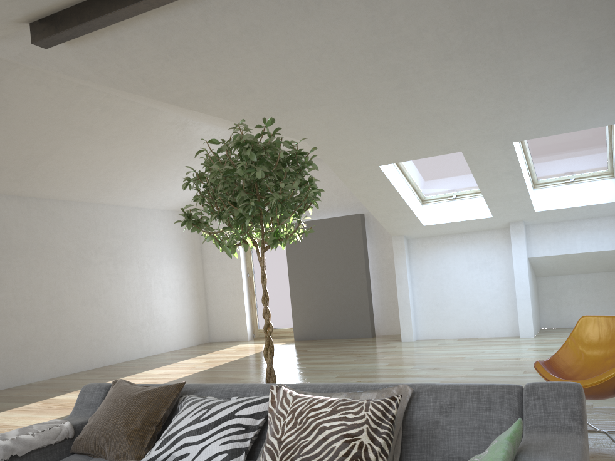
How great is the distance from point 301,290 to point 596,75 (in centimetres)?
660

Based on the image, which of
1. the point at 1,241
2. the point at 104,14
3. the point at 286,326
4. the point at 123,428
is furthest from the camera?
the point at 286,326

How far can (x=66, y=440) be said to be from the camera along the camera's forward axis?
8.89ft

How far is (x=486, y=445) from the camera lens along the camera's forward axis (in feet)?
6.30

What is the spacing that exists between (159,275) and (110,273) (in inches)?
45.9

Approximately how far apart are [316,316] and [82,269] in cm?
409

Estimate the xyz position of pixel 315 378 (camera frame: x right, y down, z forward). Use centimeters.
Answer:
(9, 171, 631)

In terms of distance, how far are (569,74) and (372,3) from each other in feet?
6.59

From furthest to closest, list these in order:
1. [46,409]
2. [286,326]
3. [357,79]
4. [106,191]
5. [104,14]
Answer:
[286,326] → [106,191] → [46,409] → [357,79] → [104,14]

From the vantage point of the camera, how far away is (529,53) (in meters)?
5.00

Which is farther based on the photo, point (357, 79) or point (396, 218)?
point (396, 218)

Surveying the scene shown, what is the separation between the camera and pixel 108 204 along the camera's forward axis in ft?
33.0

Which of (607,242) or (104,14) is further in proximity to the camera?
(607,242)

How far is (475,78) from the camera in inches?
212

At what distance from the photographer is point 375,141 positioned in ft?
21.5

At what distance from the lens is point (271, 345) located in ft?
9.86

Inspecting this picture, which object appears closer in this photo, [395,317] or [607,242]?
[607,242]

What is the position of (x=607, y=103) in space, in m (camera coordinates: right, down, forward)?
(2.99, -1.27, 5.48)

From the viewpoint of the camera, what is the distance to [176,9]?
5040 millimetres

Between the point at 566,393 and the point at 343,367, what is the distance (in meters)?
5.12

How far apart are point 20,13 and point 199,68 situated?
5.02ft

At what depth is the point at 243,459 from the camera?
7.12ft

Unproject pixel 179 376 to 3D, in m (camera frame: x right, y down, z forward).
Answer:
(-1.73, 1.98, 7.55)
